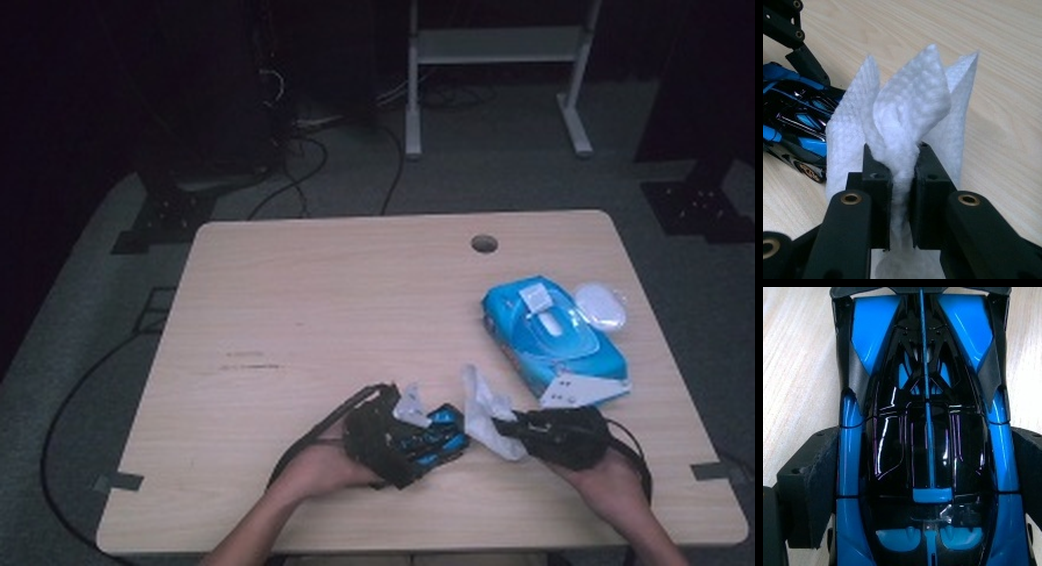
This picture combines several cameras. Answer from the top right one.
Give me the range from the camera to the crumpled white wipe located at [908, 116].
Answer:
Maybe 94 mm.
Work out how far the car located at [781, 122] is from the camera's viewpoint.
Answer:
Roughly 162 mm.
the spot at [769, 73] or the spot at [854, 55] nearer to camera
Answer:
The spot at [769, 73], by the look of it.
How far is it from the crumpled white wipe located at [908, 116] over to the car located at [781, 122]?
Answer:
Looks like 109 mm.
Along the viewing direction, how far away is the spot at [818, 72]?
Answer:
The spot at [818, 72] sits about 190 mm away.
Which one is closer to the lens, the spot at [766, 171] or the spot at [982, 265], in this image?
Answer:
The spot at [982, 265] is closer.
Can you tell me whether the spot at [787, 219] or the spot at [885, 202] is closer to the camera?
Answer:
The spot at [885, 202] is in front.
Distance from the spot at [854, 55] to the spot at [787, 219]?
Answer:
Straight line: 172 mm.
